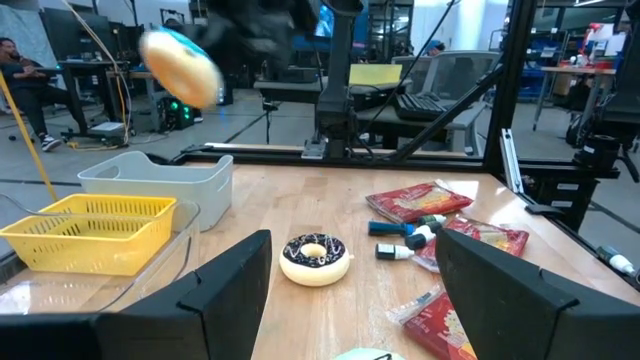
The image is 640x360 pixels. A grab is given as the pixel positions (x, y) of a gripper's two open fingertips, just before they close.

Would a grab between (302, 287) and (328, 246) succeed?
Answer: Yes

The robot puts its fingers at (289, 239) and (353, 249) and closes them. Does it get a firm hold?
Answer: No

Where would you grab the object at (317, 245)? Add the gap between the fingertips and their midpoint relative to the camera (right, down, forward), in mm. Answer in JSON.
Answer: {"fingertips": [[278, 262], [350, 273]], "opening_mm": 90, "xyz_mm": [-11, 102, 392]}

